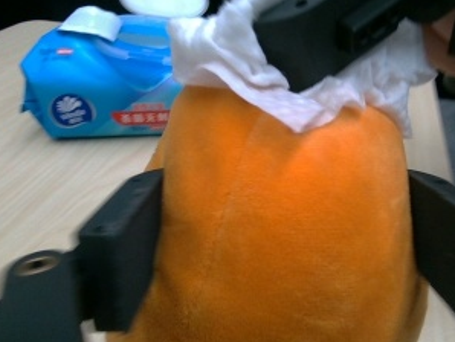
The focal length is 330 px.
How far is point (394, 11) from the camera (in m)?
0.081
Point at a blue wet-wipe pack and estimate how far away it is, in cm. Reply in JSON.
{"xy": [101, 90], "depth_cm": 25.5}
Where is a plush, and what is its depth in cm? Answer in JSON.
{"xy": [286, 271], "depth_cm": 6.7}
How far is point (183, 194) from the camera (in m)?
0.079
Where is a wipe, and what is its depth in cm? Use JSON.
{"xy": [219, 55], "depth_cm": 7.6}
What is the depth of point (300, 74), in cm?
8.2
